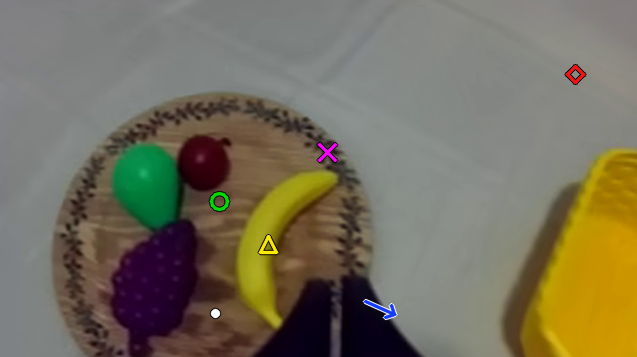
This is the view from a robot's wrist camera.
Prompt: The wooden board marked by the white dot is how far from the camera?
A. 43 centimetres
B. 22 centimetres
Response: A

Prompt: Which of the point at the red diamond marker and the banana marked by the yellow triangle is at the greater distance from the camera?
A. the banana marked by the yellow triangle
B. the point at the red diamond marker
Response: B

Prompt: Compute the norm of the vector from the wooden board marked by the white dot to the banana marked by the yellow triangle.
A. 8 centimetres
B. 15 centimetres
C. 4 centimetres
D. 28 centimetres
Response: A

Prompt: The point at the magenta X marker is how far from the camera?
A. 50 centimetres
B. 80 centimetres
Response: A

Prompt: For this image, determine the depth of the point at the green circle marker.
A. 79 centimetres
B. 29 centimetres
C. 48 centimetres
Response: C

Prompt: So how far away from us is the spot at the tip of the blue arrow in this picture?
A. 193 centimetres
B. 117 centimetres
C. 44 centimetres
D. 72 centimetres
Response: C

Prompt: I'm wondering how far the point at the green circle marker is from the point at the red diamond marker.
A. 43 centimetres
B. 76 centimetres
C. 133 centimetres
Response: A

